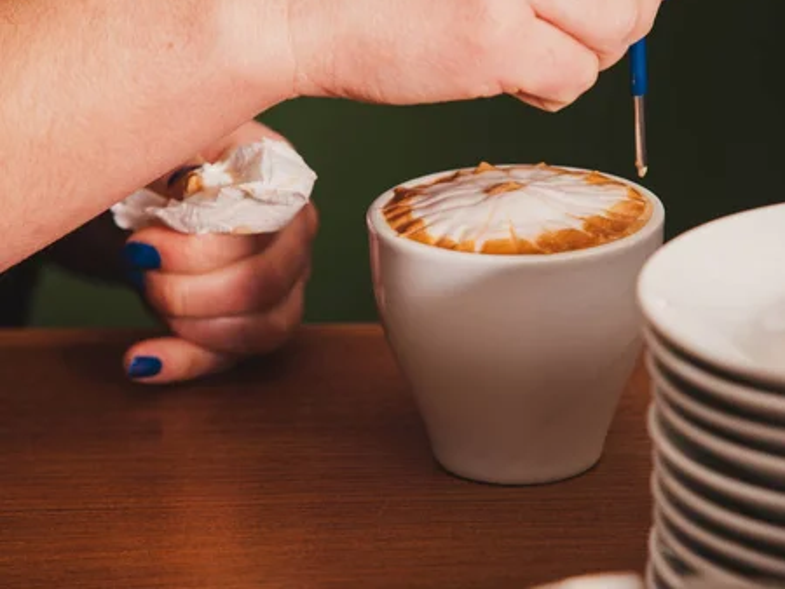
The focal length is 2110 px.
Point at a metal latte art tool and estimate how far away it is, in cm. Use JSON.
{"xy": [642, 91], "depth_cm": 73.9}
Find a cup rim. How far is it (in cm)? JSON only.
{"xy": [513, 258], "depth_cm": 62.4}
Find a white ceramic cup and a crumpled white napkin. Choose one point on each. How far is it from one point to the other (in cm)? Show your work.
White ceramic cup: at (513, 345), depth ~ 63.2 cm
Crumpled white napkin: at (229, 194), depth ~ 74.0 cm
Difference across the image ~ 11.1 cm
Depth difference = 74.0 - 63.2 = 10.8 cm
Straight-line distance = sqrt(difference across the image**2 + depth difference**2) = sqrt(11.1**2 + 10.8**2) = 15.5 cm
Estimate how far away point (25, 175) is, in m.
0.676
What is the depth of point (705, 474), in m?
0.501
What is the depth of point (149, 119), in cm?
67.1
